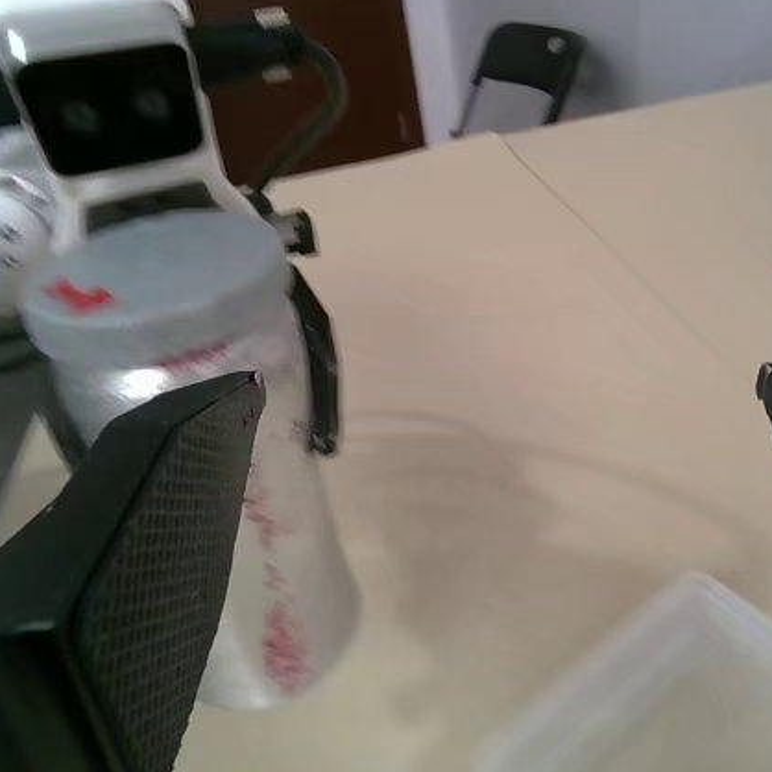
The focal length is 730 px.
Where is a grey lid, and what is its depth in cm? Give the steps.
Position in the image: (170, 285)
Opposite edges: (29, 328), (283, 248)
Span in pixels = √((283 - 29)² + (328 - 248)²) = 266 px
Actual span ≈ 4.9 cm
Distance = focal length · actual span / span in pixels = 730 · 4.9 / 266 = 13.4 cm
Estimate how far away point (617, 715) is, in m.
0.238
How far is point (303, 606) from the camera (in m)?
0.169
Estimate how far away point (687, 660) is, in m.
0.250
